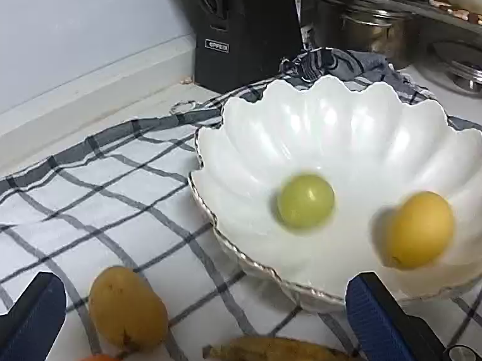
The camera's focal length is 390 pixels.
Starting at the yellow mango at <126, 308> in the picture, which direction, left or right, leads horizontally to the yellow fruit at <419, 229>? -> right
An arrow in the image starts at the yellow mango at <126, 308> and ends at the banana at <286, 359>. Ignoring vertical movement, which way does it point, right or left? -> right
